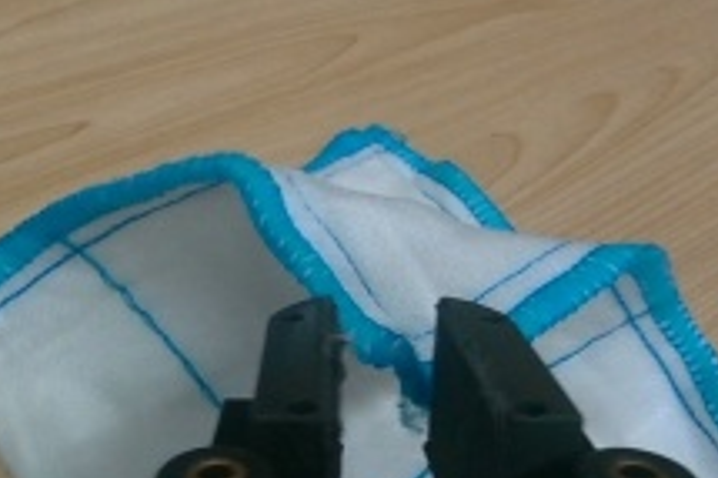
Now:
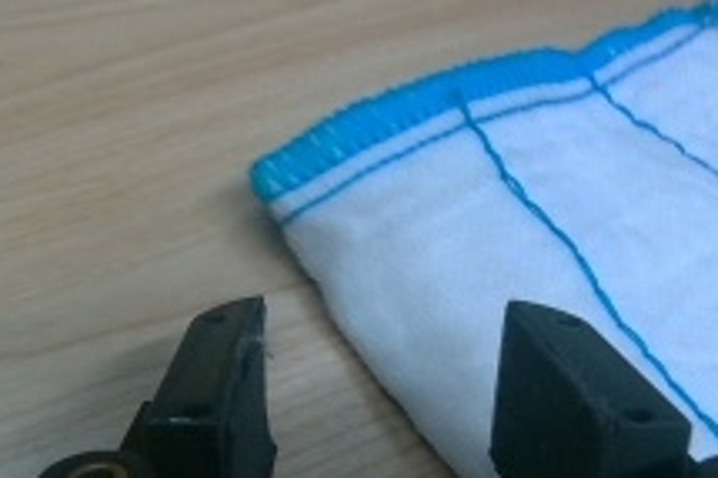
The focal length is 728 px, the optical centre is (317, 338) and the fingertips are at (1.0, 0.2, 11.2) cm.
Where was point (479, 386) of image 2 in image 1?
out of view
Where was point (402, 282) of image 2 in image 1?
[30, 399]
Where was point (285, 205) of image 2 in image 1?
out of view
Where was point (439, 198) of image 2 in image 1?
[57, 323]
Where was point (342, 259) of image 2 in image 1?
out of view
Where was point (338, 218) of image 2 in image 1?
out of view
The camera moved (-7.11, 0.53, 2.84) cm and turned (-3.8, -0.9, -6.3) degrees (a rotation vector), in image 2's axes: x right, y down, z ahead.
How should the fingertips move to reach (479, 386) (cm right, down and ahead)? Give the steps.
In image 1: out of view, so can't triangulate
Depth ≈ 11.5 cm
Right of the camera = (x - centre x) * depth / focal length = (479 - 317) * 11.5 / 728 = 2.6 cm
Down from the camera = (y - centre y) * depth / focal length = (386 - 338) * 11.5 / 728 = 0.8 cm
Offset = (right, down, depth) - fingertips = (2.6, 0.8, 11.5) - (1.0, 0.2, 11.2) = (1.6, 0.6, 0.3) cm
If I closed now, would that point be between the fingertips? yes
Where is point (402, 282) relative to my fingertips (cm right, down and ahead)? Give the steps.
In image 1: (30, 399)
Lens distortion: small
With the camera's turn undone = (30, 399) rotated by (3.8, 0.9, 6.3) degrees = (41, 320)
Shift in x = 41 - 402 = -361 px
Pixels from centre = 41 - 317 = -276 px
Depth = (focal length * move right - pixels from centre * move ahead) / shift = (728 * (-7.11) - (-276) * 2.84) / (-361) = (-5176.08 - (-783.84)) / (-361) = -4392.24 / (-361) = 12.2 cm
Right of the camera = (x - centre x) * depth / focal length = (402 - 317) * 12.2 / 728 = 1.4 cm
Down from the camera = (y - centre y) * depth / focal length = (282 - 338) * 12.2 / 728 = -0.9 cm
Offset = (right, down, depth) - fingertips = (1.4, -0.9, 12.2) - (1.0, 0.2, 11.2) = (0.4, -1.1, 1.0) cm
If I closed now, would that point be between the fingertips? maybe
